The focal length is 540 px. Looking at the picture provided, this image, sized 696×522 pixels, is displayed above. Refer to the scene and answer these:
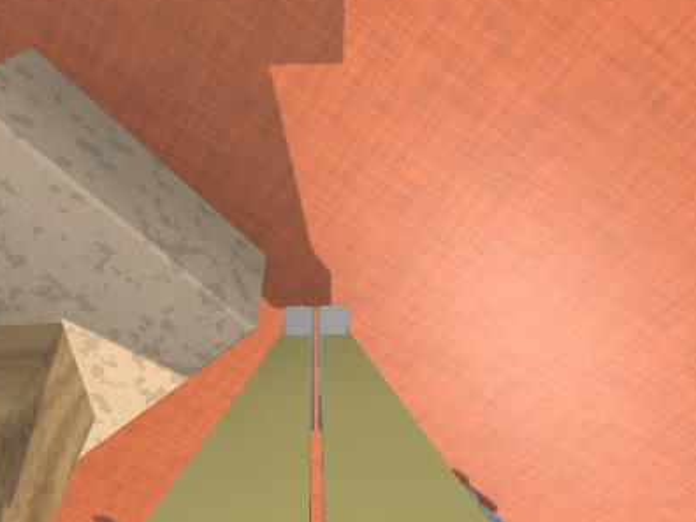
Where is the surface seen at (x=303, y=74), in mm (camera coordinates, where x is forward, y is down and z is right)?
(106, -37, -9)

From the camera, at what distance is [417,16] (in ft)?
0.334

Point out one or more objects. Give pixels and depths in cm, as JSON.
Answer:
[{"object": "box", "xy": [34, 245], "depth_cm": 9.2}]

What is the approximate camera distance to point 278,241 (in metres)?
0.127

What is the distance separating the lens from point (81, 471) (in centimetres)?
16.9

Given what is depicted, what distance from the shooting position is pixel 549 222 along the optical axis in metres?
0.129

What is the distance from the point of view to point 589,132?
0.385 feet

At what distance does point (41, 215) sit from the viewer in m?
0.089

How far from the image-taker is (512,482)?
0.601 feet

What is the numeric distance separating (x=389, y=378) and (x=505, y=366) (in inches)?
1.25

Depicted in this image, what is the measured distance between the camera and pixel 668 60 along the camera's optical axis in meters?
0.110

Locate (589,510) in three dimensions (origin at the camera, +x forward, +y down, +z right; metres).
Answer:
(0.194, 0.083, 0.080)

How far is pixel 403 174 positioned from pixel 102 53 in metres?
0.066
